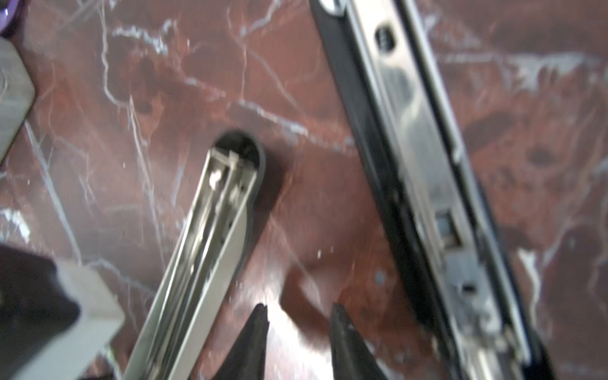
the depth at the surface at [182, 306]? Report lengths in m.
0.092
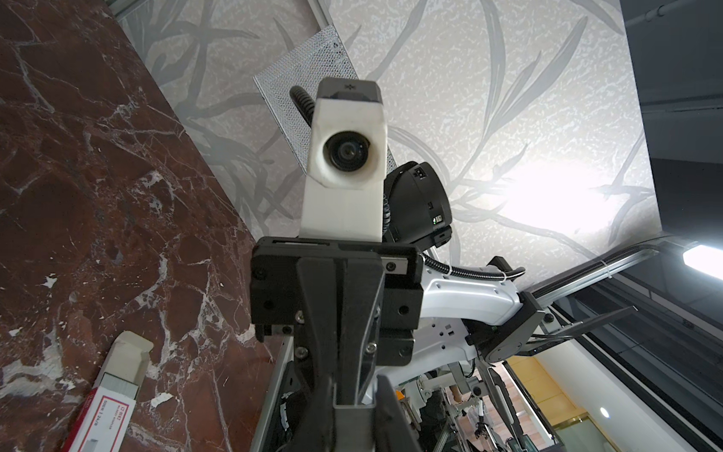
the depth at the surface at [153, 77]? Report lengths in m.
0.621
